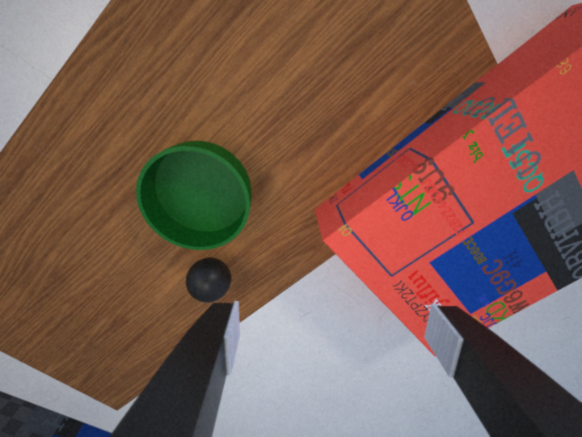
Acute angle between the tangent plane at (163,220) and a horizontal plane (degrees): 87°
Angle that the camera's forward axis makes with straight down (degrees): 26°
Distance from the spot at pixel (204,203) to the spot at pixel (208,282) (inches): 2.6 in
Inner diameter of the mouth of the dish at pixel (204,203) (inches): 3.1 in
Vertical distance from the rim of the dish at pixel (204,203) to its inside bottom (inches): 1.0 in
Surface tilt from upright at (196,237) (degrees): 2°
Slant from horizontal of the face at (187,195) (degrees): 0°
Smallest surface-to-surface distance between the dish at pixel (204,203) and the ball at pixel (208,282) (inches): 0.7 in
